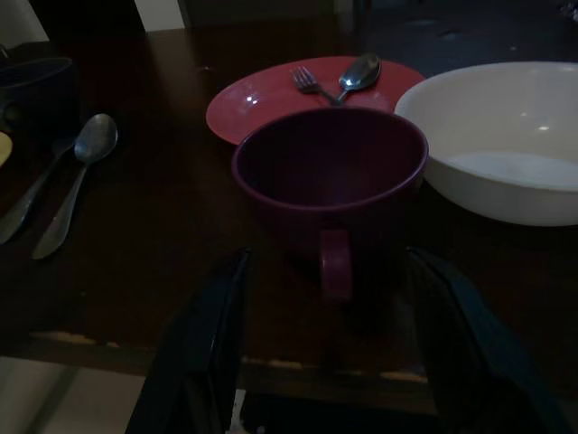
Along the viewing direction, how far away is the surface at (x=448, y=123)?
about 270 mm
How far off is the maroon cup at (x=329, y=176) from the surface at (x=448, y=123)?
about 108 mm
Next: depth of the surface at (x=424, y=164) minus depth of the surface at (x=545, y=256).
about -27 mm
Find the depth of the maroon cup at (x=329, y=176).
about 233 mm
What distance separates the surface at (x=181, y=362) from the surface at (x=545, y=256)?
about 202 mm
